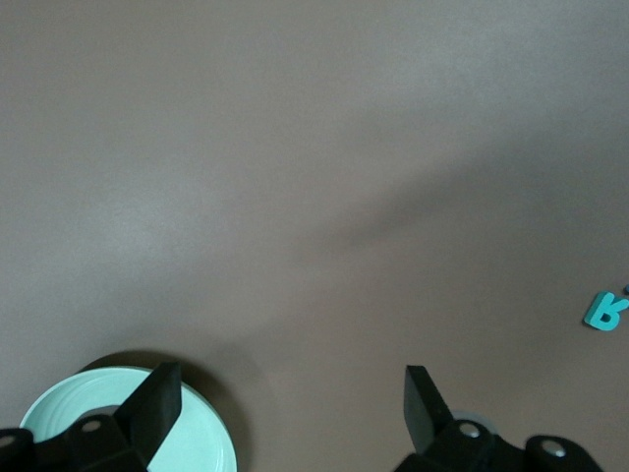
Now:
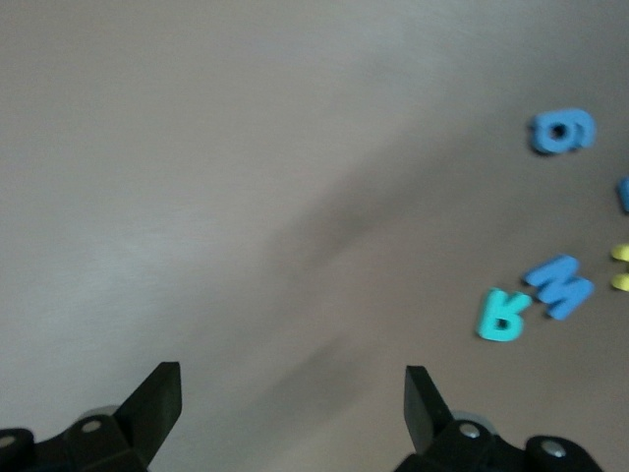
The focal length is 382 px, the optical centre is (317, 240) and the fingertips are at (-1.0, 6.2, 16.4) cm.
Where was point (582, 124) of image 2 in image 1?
out of view
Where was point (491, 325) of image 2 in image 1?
[598, 317]
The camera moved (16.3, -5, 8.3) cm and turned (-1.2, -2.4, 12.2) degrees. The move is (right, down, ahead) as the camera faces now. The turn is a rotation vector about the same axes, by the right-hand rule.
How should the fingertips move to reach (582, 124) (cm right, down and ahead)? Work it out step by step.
In image 1: out of view, so can't triangulate
Depth by eye ≈ 22.5 cm
Right of the camera ≈ 15.8 cm
Down from the camera ≈ -6.9 cm
From the fingertips = (right, down, depth) − fingertips = (15.8, -6.9, 22.5) − (-1.0, 6.2, 16.4) = (16.8, -13.1, 6.1) cm
Between the fingers? no
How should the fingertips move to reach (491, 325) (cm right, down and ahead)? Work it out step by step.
In image 1: (598, 317)
Lens distortion: small
Without the rotation = (598, 317) rotated by (1.2, 2.4, -12.2) degrees = (632, 247)
Parallax in x = 632 − 491 = 141 px
Pixels from centre = 632 − 317 = 315 px
Depth = (focal length × move right − pixels from centre × move ahead) ÷ parallax = (382 × 16.3 − 315 × 8.3) ÷ 141 = (6226.6 − 2614.5) ÷ 141 = 3612.1 ÷ 141 = 25.6 cm
Right of the camera = (x − centre x) × depth ÷ focal length = (491 − 317) × 25.6 ÷ 382 = 11.7 cm
Down from the camera = (y − centre y) × depth ÷ focal length = (325 − 240) × 25.6 ÷ 382 = 5.7 cm
From the fingertips = (right, down, depth) − fingertips = (11.7, 5.7, 25.6) − (-1.0, 6.2, 16.4) = (12.7, -0.5, 9.2) cm
Between the fingers? no
